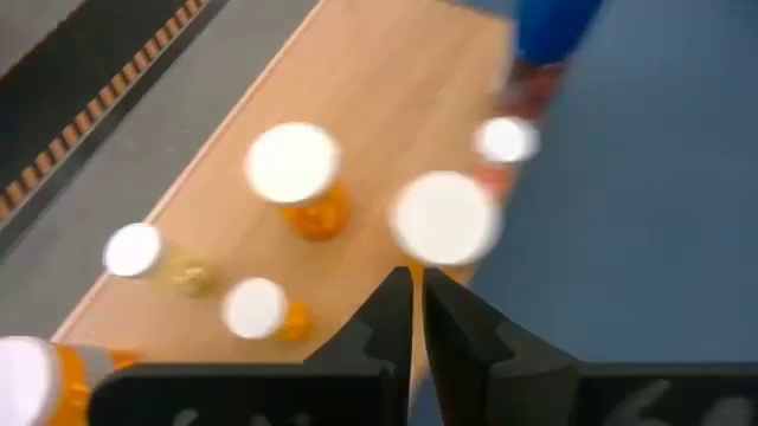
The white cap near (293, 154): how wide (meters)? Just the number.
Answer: 0.046
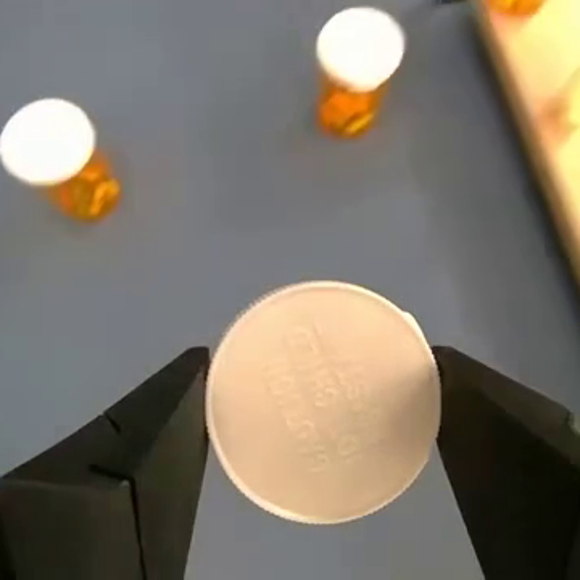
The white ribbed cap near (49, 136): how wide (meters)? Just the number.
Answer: 0.047
